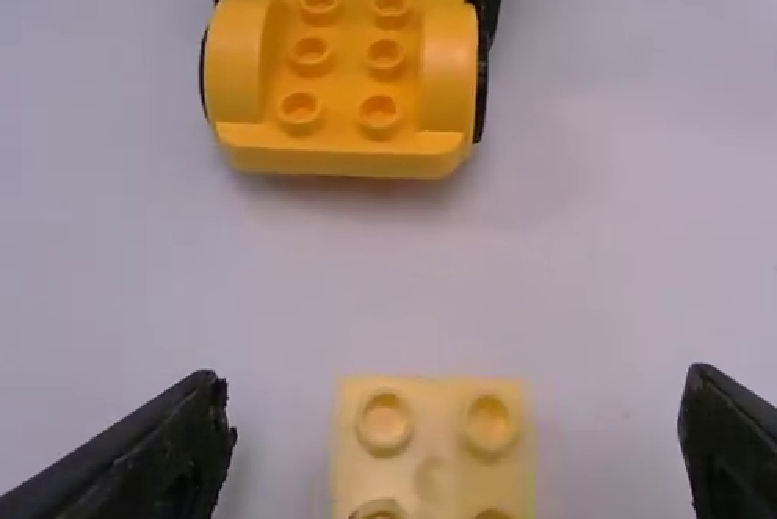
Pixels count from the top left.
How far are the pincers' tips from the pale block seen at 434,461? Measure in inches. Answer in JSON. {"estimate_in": 0.4}
